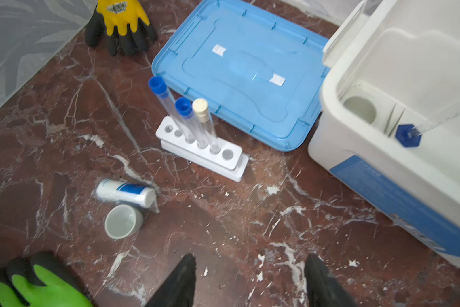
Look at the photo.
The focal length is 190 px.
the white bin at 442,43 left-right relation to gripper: right
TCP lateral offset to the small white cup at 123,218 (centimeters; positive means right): -18.6
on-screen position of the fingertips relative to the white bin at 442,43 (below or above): below
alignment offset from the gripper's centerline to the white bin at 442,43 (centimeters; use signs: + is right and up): 27.1, 9.2
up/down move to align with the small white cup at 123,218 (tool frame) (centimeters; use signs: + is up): -13.0
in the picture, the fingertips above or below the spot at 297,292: above
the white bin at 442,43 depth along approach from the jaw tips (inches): 9.3
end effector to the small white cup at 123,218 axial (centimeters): 16.2
